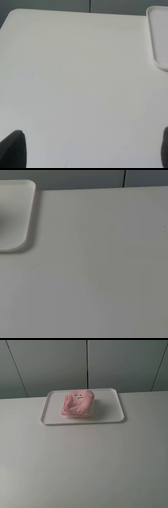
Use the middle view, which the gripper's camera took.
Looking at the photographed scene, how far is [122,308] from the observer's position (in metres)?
0.40

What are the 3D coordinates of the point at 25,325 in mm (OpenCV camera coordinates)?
(-89, 110, 380)

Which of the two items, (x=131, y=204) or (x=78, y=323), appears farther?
(x=131, y=204)

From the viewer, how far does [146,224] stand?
534 mm

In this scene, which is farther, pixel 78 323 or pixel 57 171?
pixel 57 171

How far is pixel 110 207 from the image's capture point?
0.57 meters

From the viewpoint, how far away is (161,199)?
59.1cm

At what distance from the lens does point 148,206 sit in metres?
0.57

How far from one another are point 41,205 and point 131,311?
314 mm

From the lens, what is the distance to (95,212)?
1.823ft

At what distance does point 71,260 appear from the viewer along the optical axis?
46.7 cm

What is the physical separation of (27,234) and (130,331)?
27.1 cm

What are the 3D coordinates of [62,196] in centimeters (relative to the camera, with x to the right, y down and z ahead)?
(-5.0, -13.5, 59.2)

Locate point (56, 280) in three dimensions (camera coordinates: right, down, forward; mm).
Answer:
(-48, 46, 435)

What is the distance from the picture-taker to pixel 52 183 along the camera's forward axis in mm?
679

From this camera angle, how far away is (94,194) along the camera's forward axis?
59.9 cm

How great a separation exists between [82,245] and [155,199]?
0.22m

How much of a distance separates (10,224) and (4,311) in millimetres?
207

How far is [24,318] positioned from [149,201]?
0.38 m

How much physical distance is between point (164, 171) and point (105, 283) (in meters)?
0.39

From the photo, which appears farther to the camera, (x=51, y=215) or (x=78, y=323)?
(x=51, y=215)
